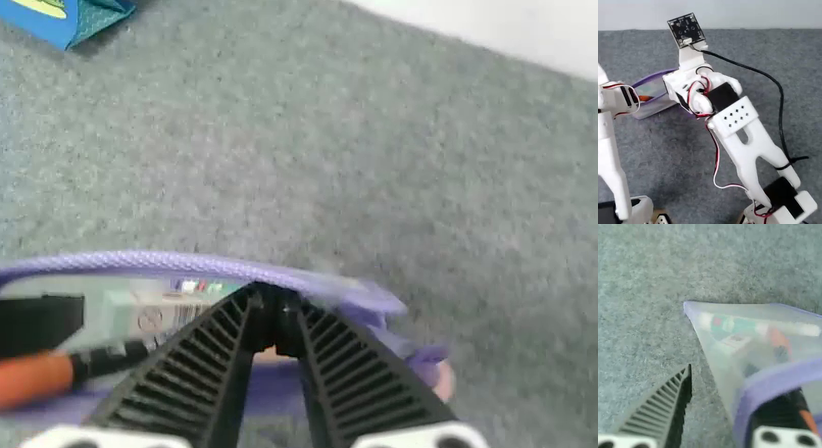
Q1. What's the straight distance from the spot at x=448, y=203 over to the spot at x=444, y=48?
[1] 150 mm
[2] 70 mm
A1. [1]

Q2. So how far away from us is the spot at x=4, y=81 in this picture?
[1] 205 mm
[2] 442 mm
A2. [2]

Q3. Camera distance of the spot at x=444, y=48?
[1] 390 mm
[2] 588 mm
[3] 258 mm
A3. [1]

Q4. Nearer to camera: the spot at x=362, y=220, or the spot at x=319, y=324?
[1] the spot at x=319, y=324
[2] the spot at x=362, y=220
A4. [1]

Q5. Quick one: depth of the spot at x=484, y=327?
[1] 289 mm
[2] 615 mm
A5. [1]

Q6. Depth estimate for the spot at x=529, y=103, please.
[1] 197 mm
[2] 61 mm
[3] 354 mm
[4] 110 mm
A6. [3]

